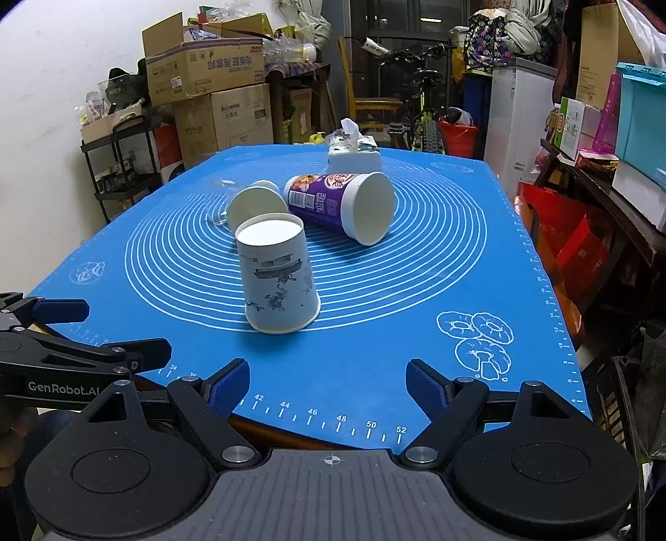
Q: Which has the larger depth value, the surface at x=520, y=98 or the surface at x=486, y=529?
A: The surface at x=520, y=98
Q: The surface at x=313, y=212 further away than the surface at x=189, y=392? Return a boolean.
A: True
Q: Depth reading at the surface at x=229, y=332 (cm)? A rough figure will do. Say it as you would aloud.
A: Twenty-five centimetres
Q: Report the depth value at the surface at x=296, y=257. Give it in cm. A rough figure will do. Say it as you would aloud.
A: Twenty-two centimetres
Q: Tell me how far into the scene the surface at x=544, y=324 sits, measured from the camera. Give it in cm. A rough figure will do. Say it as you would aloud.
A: Twenty-four centimetres
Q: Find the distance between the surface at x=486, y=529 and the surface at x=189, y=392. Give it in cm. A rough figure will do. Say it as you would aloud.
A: Eight centimetres
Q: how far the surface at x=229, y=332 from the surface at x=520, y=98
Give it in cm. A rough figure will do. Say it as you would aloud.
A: One hundred fifty-five centimetres
